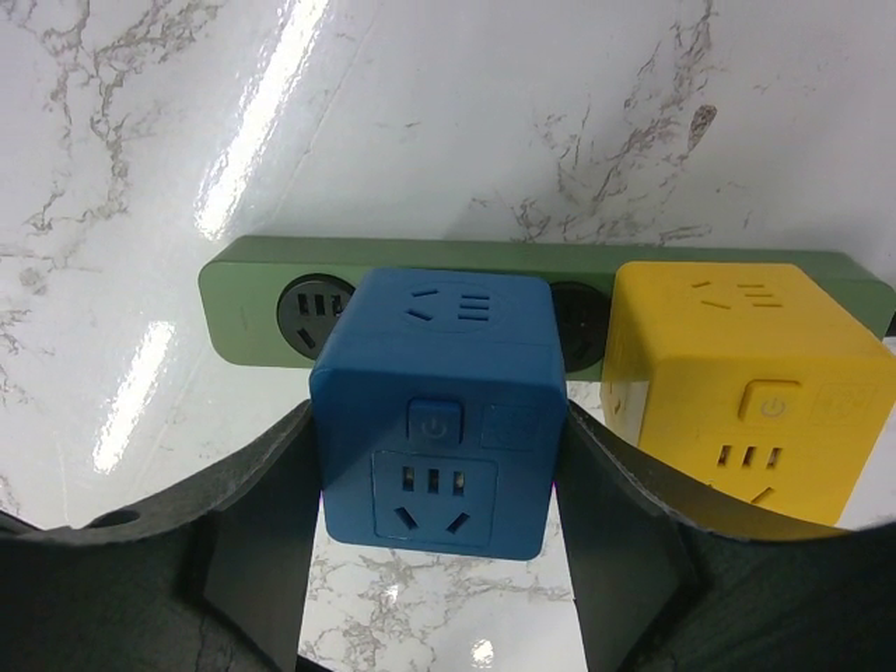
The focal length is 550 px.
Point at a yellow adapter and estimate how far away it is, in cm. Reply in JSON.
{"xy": [742, 377], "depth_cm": 13.3}
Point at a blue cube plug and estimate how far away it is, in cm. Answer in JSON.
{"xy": [440, 385], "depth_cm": 12.3}
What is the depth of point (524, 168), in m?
0.203
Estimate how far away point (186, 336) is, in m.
0.252
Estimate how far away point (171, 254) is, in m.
0.233
